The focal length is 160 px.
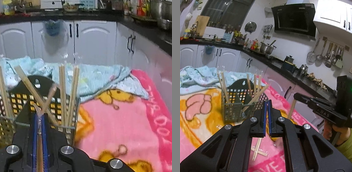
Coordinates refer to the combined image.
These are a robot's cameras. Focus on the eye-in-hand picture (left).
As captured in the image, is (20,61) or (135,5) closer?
(20,61)

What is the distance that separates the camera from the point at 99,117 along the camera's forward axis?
0.440 meters

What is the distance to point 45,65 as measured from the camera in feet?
1.923

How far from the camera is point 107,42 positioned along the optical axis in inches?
58.01

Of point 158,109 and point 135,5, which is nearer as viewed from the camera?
point 158,109

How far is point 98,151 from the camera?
339mm

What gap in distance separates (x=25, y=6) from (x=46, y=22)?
2.048 feet

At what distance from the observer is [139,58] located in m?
0.941

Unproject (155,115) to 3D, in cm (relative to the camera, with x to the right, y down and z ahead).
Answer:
(21.9, 8.7, 45.3)

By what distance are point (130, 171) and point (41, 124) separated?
0.066 m

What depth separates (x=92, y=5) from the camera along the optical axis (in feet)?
5.738

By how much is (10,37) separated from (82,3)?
958mm

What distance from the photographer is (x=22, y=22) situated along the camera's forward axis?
133.6 cm

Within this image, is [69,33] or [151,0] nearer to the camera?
[151,0]

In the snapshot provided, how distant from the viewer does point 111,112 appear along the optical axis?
46.2 cm

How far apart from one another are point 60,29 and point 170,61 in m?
1.086

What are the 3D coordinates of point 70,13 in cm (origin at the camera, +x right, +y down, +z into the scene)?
(-11.4, -69.0, 142.0)
